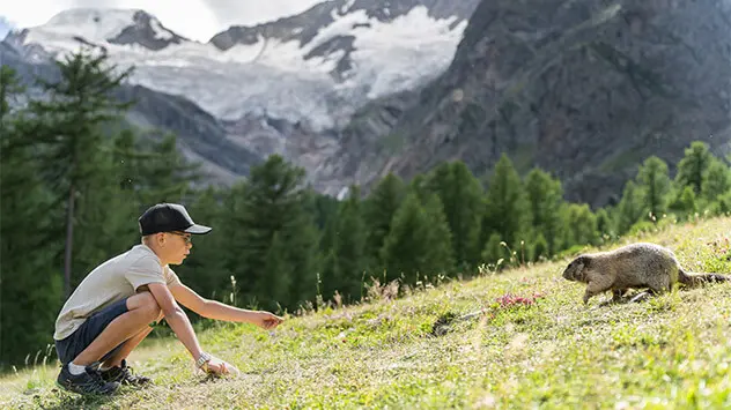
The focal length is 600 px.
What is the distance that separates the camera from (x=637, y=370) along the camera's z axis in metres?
3.35

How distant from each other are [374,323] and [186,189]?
119ft

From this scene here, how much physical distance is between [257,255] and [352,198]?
12.5 meters

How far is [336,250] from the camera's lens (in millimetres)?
40031

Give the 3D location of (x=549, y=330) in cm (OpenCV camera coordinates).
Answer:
(167, 114, 545)

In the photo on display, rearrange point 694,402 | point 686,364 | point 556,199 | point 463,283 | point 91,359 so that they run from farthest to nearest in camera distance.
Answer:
point 556,199, point 463,283, point 91,359, point 686,364, point 694,402

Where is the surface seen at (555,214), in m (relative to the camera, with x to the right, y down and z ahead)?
(15.09, 0.73, 47.88)

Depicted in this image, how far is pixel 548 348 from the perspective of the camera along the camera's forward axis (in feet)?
14.1

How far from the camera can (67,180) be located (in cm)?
2938

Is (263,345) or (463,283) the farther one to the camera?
(463,283)

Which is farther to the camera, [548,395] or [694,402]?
[548,395]

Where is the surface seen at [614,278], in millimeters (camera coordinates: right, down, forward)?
(2601, 772, 6297)

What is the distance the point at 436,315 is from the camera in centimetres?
786

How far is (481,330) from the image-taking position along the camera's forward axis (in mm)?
6078

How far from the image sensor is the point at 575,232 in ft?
181

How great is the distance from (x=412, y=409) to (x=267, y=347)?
5.66 meters

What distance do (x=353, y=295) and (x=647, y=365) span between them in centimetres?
3277

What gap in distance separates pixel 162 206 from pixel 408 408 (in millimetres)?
3265

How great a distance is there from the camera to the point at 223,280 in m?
41.2

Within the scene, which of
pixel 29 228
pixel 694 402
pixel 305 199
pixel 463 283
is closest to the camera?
pixel 694 402

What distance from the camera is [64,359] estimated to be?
569cm

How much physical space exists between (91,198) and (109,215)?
1258mm

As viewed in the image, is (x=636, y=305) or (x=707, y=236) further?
(x=707, y=236)
